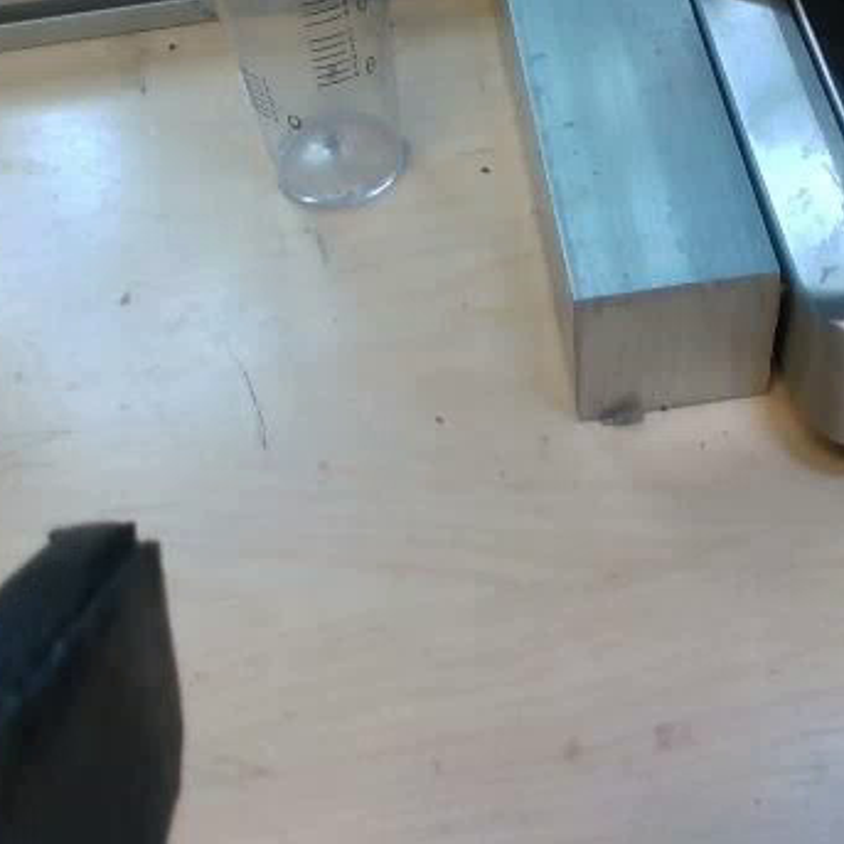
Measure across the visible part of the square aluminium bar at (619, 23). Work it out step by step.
Real size ≈ 5.2 cm
Edge pixels: (507, 46), (690, 10)
Size in the image = √((690 - 507)² + (46 - 10)²) = 187 px
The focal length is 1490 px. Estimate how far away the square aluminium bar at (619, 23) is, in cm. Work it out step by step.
Depth = focal length · real size / size in the image = 1490 · 5.2 / 187 = 41.4 cm
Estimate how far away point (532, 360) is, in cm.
40.8
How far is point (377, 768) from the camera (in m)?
0.338
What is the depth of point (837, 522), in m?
0.370
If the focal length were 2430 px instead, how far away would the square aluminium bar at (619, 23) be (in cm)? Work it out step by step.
Depth = focal length · real size / size in the image = 2430 · 5.2 / 187 = 67.6 cm
